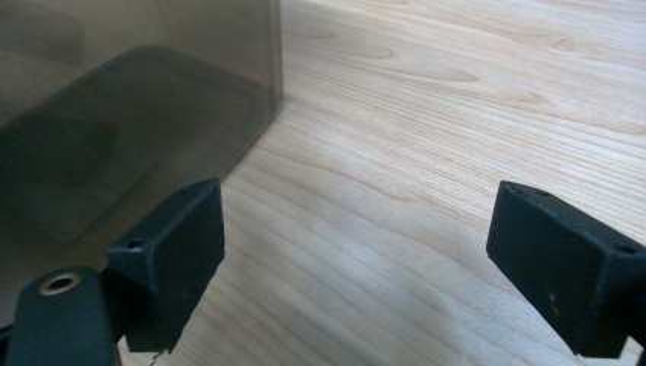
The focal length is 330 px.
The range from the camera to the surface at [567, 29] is 21 cm.
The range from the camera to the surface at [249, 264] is 13 cm.
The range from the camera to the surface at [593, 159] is 15 cm.
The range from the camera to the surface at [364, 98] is 18 cm.
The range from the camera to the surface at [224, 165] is 16 cm.
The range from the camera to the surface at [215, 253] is 9 cm.
